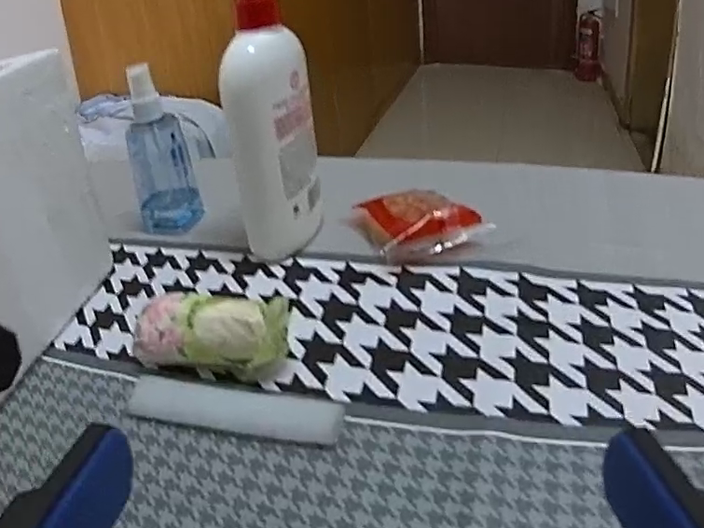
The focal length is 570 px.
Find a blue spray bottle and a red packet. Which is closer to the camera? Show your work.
Blue spray bottle: at (160, 166), depth ≈ 39.2 cm
Red packet: at (422, 221), depth ≈ 34.9 cm
Comparison: 34.9 < 39.2
Closer: red packet
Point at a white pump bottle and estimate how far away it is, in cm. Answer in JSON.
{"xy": [269, 154], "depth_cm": 33.1}
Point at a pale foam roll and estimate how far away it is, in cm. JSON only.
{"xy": [237, 422], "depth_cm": 24.8}
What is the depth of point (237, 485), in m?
0.23
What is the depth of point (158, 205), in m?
0.41
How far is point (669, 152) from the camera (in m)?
1.80
